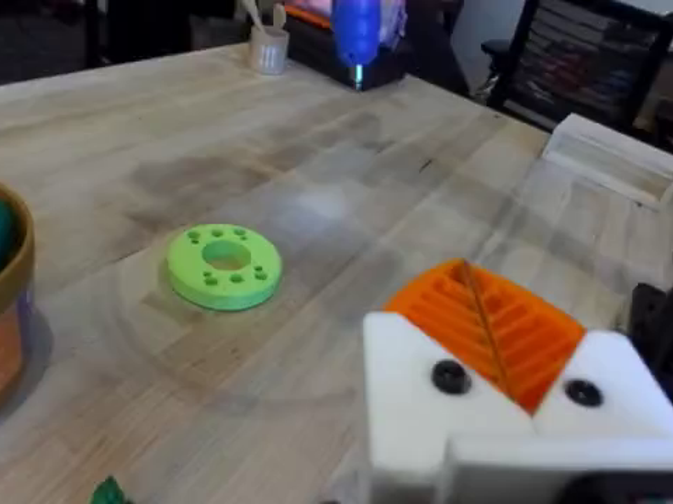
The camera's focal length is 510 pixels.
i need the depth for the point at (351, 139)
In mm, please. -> 687mm
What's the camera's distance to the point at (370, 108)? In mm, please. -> 797mm
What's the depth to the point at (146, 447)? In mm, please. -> 287mm
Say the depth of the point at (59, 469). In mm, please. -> 267mm
